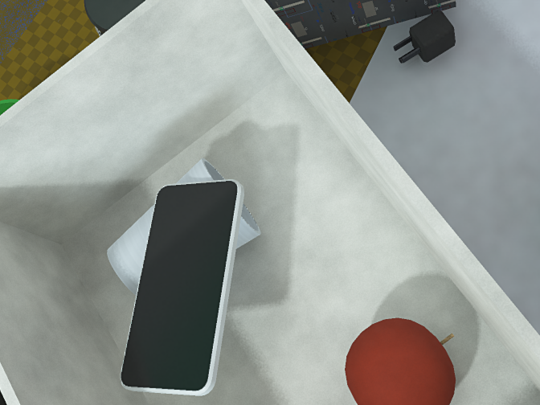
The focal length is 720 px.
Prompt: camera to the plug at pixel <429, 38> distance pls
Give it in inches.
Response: Approximately 21.9 in.

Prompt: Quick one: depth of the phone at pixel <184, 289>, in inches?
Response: Approximately 19.3 in.

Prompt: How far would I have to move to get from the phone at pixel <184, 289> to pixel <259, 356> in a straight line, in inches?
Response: Approximately 4.0 in.

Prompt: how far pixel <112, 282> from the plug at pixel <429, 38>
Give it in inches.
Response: Approximately 12.8 in.

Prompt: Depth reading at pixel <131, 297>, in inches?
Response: Approximately 23.6 in.

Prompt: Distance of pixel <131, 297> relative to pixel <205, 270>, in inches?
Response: Approximately 5.4 in.

